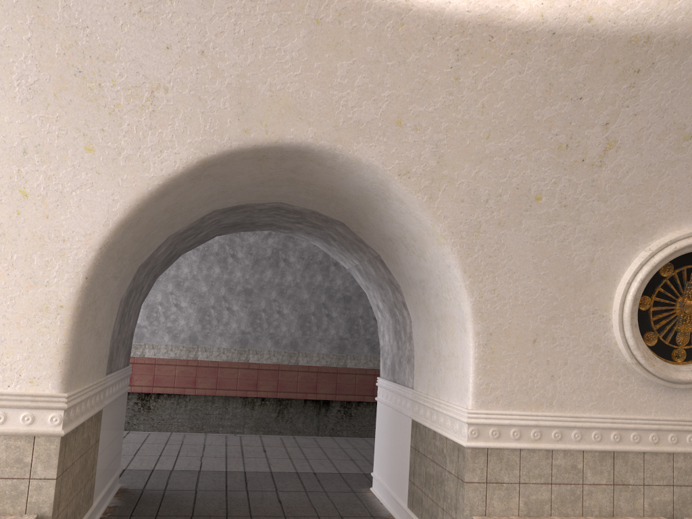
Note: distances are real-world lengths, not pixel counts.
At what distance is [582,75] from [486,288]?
152 centimetres

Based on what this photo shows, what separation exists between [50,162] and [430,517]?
3.80 metres

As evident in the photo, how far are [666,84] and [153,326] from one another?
33.1 ft

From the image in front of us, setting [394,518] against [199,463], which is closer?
[394,518]

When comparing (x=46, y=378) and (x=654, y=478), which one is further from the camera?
(x=654, y=478)

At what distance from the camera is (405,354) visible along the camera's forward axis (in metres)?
5.85

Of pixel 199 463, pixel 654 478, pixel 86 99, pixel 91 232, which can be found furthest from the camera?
pixel 199 463

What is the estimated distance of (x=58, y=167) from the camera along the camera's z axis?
11.6 ft

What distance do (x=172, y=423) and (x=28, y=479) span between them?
328 inches

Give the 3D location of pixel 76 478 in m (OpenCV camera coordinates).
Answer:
(-1.90, 1.55, 4.23)

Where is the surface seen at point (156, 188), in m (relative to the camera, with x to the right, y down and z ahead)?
(-1.17, -0.43, 3.68)

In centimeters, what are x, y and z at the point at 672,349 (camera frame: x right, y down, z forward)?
(264, 72, 485)

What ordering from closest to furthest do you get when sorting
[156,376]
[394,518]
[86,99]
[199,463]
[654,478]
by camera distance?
[86,99] < [654,478] < [394,518] < [199,463] < [156,376]

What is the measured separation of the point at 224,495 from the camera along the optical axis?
608 cm

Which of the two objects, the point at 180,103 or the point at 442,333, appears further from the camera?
the point at 442,333

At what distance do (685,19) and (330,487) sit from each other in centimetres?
546

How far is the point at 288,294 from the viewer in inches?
473

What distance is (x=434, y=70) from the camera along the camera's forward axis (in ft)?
11.5

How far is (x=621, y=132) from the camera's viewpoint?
388cm

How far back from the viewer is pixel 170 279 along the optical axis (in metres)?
11.5

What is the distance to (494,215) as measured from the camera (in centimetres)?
407

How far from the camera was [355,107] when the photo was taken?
3.59 meters

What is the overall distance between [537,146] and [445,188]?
0.65 metres
